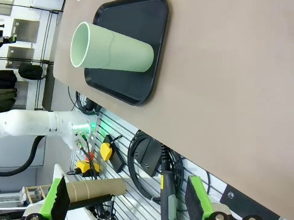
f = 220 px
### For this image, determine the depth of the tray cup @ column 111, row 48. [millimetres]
384 mm

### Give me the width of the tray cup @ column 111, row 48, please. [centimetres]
7.6 cm

